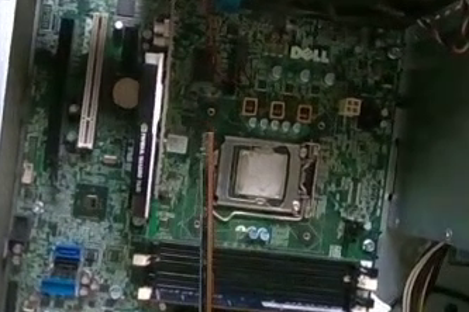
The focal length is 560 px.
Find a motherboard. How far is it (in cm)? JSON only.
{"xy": [309, 212], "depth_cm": 37.3}
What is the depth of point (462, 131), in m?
0.311
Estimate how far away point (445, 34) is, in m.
0.331
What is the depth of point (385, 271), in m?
0.390
